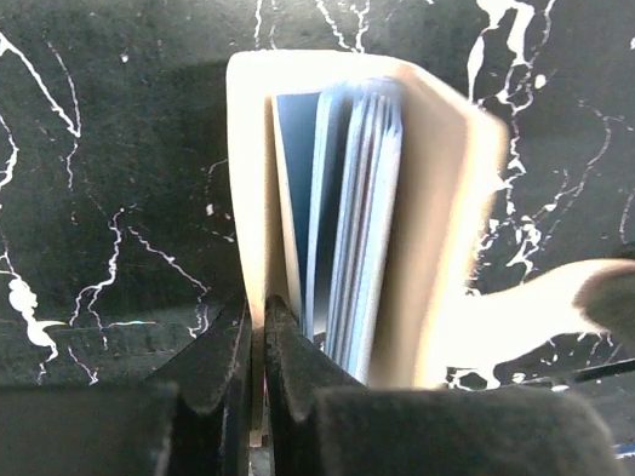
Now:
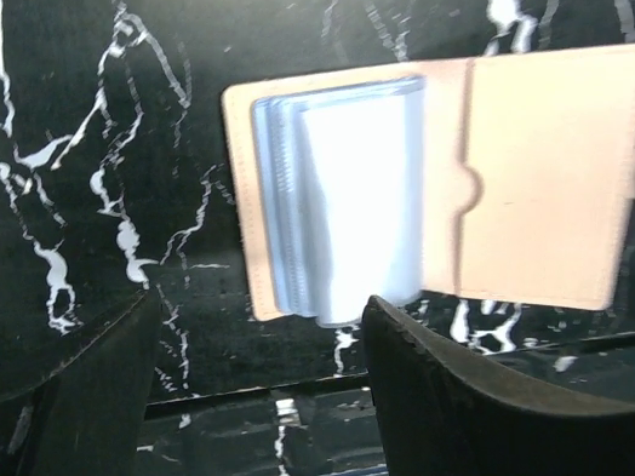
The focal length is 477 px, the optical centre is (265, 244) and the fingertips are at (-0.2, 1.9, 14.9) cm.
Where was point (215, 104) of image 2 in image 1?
[116, 132]
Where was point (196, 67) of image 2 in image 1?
[83, 84]
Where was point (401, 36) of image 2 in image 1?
[361, 34]
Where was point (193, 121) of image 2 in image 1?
[88, 155]
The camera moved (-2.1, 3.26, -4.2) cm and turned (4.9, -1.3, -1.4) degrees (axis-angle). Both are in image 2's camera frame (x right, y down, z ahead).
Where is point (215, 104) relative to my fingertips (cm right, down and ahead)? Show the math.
Match in image 1: (116, 132)
Lens distortion: small
Corrected for the turn = (116, 132) rotated by (-4.9, 1.3, 1.4) degrees = (132, 172)
Parallax in x = 132 − 215 = -83 px
Pixels from centre = 132 − 265 = -133 px
Depth = (focal length × move right − pixels from centre × move ahead) ÷ parallax = (477 × (-2.1) − (-133) × (-4.2)) ÷ (-83) = (-1001.7 − 558.6) ÷ (-83) = -1560.3 ÷ (-83) = 18.8 cm
Right of the camera = (x − centre x) × depth ÷ focal length = (215 − 265) × 18.8 ÷ 477 = -2.0 cm
Down from the camera = (y − centre y) × depth ÷ focal length = (104 − 244) × 18.8 ÷ 477 = -5.5 cm
Offset = (right, down, depth) − fingertips = (-2.0, -5.5, 18.8) − (-0.2, 1.9, 14.9) = (-1.8, -7.4, 3.9) cm
Between the fingers? no
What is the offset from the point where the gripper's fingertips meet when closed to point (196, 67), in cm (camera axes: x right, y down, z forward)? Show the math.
Match in image 1: (83, 84)
Lens distortion: small
Corrected for the turn = (83, 84) rotated by (-4.9, 1.3, 1.4) degrees = (103, 125)
Parallax in x = 103 − 196 = -93 px
Pixels from centre = 103 − 265 = -162 px
Depth = (focal length × move right − pixels from centre × move ahead) ÷ parallax = (477 × (-2.1) − (-162) × (-4.2)) ÷ (-93) = (-1001.7 − 680.4) ÷ (-93) = -1682.1 ÷ (-93) = 18.1 cm
Right of the camera = (x − centre x) × depth ÷ focal length = (196 − 265) × 18.1 ÷ 477 = -2.6 cm
Down from the camera = (y − centre y) × depth ÷ focal length = (67 − 244) × 18.1 ÷ 477 = -6.7 cm
Offset = (right, down, depth) − fingertips = (-2.6, -6.7, 18.1) − (-0.2, 1.9, 14.9) = (-2.4, -8.6, 3.2) cm
Between the fingers? no
